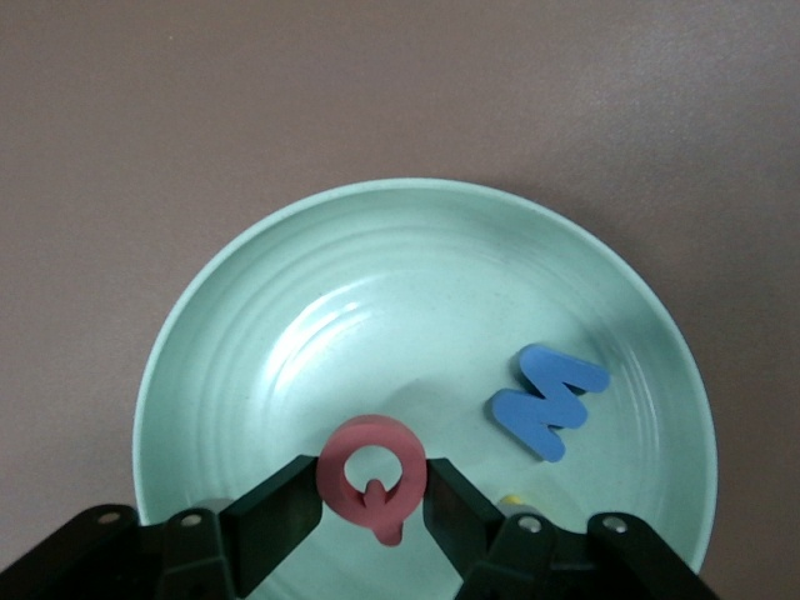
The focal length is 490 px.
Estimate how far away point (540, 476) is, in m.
0.18
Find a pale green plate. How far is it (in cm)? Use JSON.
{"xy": [390, 296], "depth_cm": 18.4}
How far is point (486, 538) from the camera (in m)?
0.11
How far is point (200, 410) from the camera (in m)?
0.19
